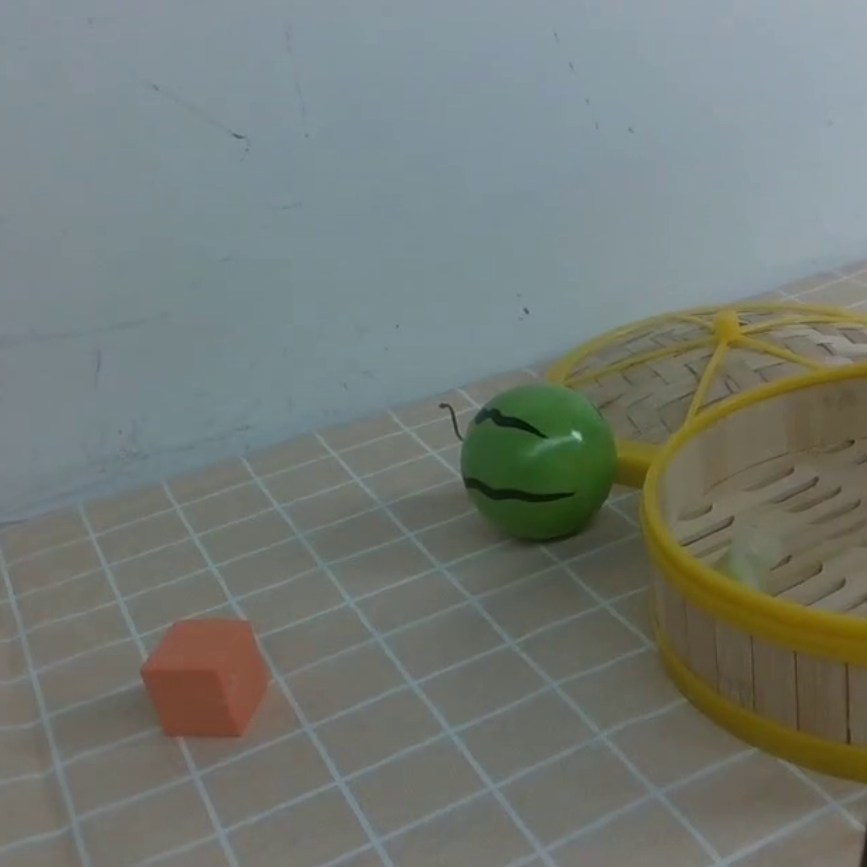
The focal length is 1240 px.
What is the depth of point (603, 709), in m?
0.50
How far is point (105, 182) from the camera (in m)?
0.68
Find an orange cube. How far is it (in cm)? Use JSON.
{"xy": [202, 673], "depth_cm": 49.9}
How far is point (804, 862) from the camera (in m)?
0.41
